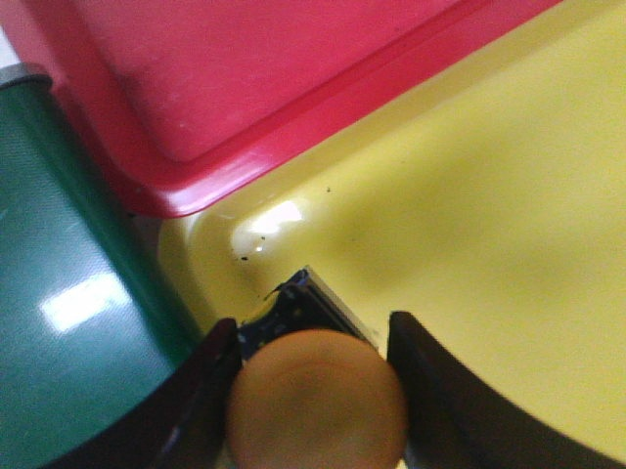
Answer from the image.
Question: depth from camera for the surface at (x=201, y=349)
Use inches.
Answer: 3.8 in

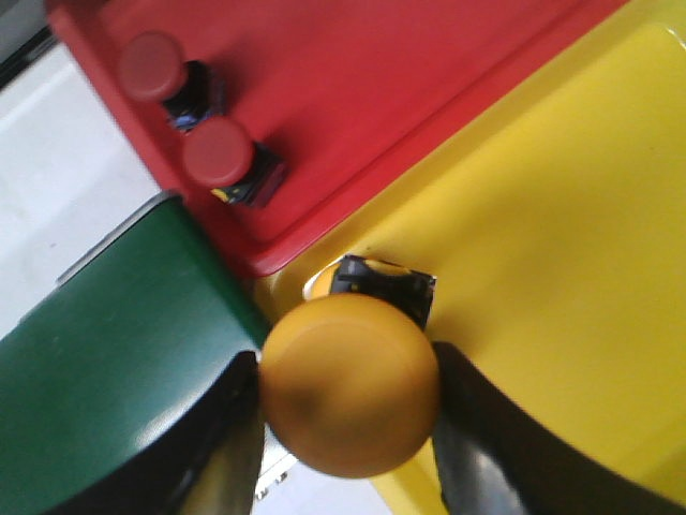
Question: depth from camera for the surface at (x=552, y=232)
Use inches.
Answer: 12.7 in

